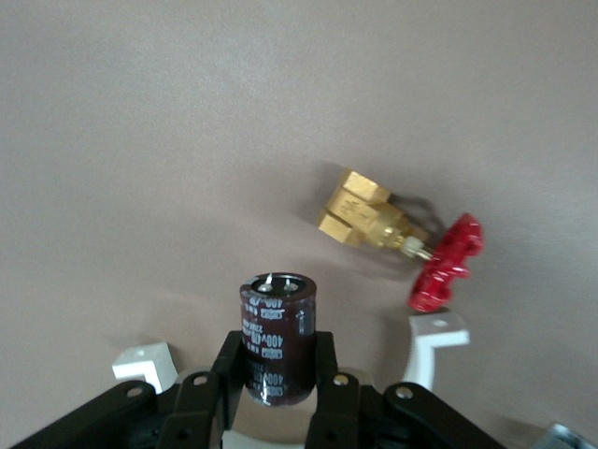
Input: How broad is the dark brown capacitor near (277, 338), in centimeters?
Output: My estimate is 2.9 centimeters.
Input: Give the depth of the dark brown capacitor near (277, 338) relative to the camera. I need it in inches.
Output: It's 5.3 inches away.
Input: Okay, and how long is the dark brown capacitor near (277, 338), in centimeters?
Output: Approximately 5.2 centimeters.
